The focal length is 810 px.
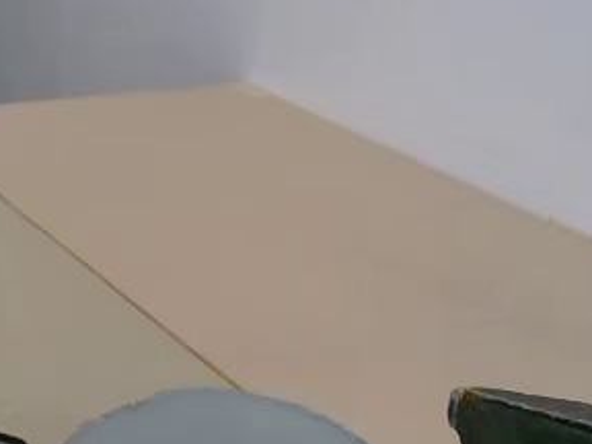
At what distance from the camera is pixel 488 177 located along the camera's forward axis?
2.408ft

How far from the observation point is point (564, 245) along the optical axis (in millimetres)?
671

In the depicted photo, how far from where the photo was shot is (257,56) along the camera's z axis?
0.869 metres

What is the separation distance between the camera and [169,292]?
17.47 inches

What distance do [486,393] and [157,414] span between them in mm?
39

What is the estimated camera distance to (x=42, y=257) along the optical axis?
17.69 inches

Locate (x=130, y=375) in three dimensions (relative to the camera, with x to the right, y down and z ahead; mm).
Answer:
(-77, 71, 369)

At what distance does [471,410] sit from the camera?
0.098 metres

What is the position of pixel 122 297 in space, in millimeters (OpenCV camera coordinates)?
(-94, 40, 431)

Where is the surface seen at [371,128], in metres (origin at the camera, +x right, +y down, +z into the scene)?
(0.066, -0.085, 0.798)

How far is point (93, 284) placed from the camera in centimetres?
43.6

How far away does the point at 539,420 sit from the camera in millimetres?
87

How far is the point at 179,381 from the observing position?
1.229 feet
